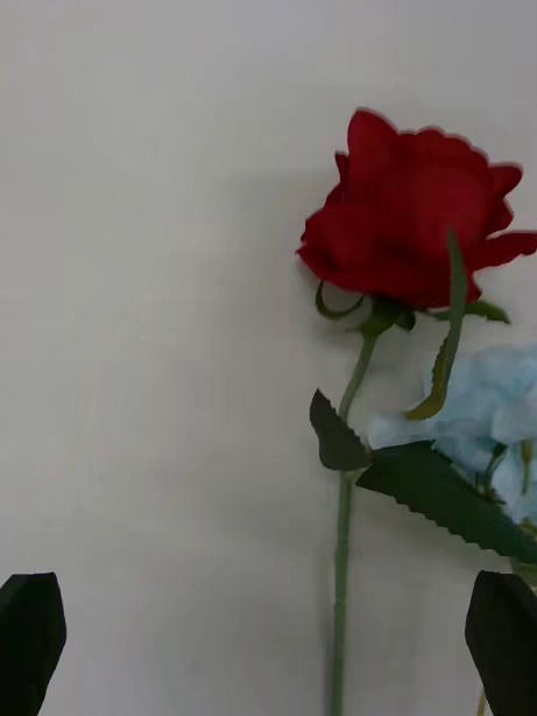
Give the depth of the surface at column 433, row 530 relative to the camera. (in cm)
around 23.4 centimetres

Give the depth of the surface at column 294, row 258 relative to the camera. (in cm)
around 21.9 centimetres

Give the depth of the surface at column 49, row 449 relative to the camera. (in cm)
around 21.8 centimetres

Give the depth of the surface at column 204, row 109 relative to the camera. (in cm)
around 21.0 centimetres

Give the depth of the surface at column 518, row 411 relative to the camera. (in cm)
around 15.5 centimetres

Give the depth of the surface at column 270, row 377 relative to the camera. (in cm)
around 22.2 centimetres

